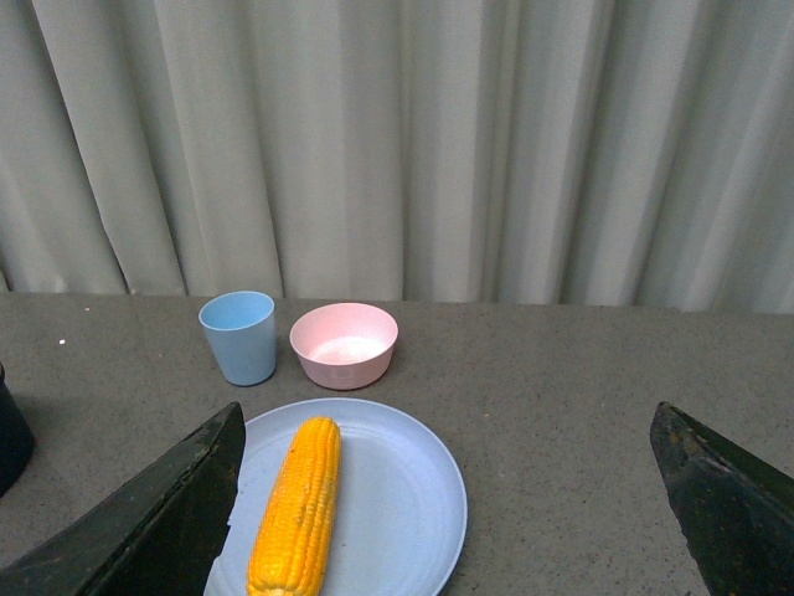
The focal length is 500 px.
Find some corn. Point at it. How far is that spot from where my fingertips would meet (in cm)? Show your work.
Where the fingertips would meet: at (436, 414), depth ≈ 10.0 cm
Corn: at (299, 508), depth ≈ 34.8 cm
Ahead = object depth − fingertip depth = 34.8 − 10.0 = 24.8 cm
Right of the fingertips ≈ -7.7 cm
Down from the fingertips ≈ 12.2 cm
Straight-line distance = √(ahead² + right² + down²) = √(24.8² + (-7.7)² + 12.2²) = 28.7 cm
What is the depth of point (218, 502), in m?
0.09
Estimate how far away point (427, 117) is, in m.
0.59
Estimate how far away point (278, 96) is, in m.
0.58
